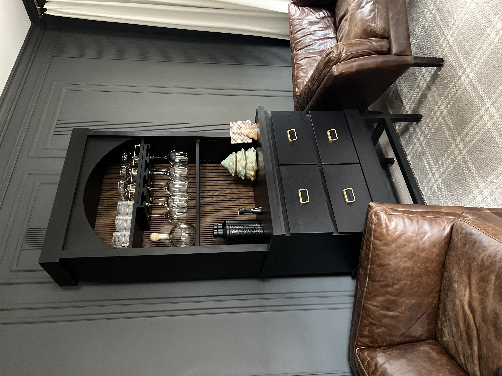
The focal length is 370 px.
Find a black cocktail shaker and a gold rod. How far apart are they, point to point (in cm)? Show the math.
Black cocktail shaker: pixel (238, 230), depth: about 183.5 cm
Gold rod: pixel (129, 198), depth: about 192.9 cm
Difference across the image: about 60.2 cm
Depth difference = 192.9 - 183.5 = 9.4 cm
Straight-line distance = sqrt(difference across the image^2 + depth difference^2) = sqrt(60.2^2 + 9.4^2) = 60.9 cm
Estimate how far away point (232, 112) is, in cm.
267.0
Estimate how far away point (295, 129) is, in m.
1.92
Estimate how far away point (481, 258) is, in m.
1.32
